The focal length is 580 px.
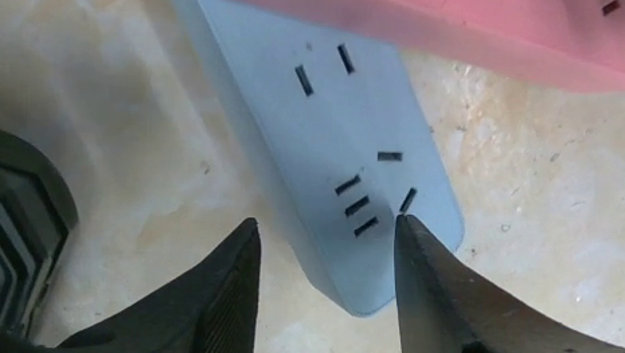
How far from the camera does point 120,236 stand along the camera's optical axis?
0.585 ft

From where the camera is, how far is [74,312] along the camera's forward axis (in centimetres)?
18.2

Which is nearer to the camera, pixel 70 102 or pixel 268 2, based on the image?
pixel 268 2

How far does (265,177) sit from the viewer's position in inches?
5.95

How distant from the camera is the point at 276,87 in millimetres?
134

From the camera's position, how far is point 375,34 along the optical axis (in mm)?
134

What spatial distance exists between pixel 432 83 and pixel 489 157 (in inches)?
1.27

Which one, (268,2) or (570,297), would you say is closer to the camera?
(268,2)

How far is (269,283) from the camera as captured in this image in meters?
0.19

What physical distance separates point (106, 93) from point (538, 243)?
0.15 m

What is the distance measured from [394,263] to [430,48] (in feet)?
0.18

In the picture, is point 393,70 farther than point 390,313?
No

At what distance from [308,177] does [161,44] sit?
61mm

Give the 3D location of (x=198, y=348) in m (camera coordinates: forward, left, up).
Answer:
(0.069, 0.013, -0.020)

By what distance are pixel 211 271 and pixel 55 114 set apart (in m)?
0.09

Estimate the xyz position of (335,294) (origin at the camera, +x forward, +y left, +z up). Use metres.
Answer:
(0.152, -0.006, -0.031)

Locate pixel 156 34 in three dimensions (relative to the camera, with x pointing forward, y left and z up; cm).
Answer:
(16.4, 4.4, 4.0)

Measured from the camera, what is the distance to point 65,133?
168mm

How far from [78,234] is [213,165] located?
45 millimetres

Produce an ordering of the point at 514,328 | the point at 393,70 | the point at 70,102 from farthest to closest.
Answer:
1. the point at 70,102
2. the point at 393,70
3. the point at 514,328

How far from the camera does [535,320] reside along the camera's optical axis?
0.277 ft

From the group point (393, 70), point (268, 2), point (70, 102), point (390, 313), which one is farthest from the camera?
point (390, 313)

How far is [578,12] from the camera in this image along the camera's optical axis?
0.441ft
